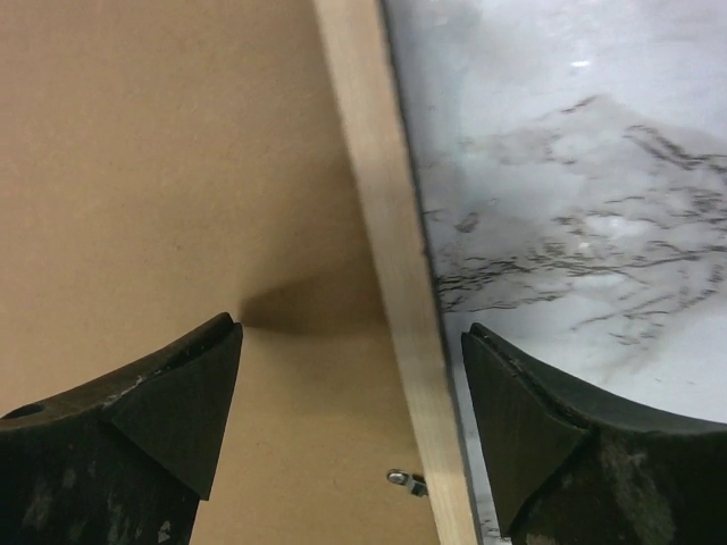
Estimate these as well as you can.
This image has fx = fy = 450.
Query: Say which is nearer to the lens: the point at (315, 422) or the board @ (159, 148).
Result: It looks like the board @ (159, 148) is nearer.
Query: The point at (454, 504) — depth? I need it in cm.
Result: Maybe 17.1 centimetres.
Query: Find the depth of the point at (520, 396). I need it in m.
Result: That's 0.091 metres.
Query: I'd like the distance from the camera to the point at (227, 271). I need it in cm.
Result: The camera is 15.4 centimetres from the point at (227, 271).
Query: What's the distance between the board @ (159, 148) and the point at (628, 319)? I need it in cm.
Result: Best guess: 16.0 centimetres.
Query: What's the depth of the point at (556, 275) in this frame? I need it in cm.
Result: Depth: 14.2 centimetres.
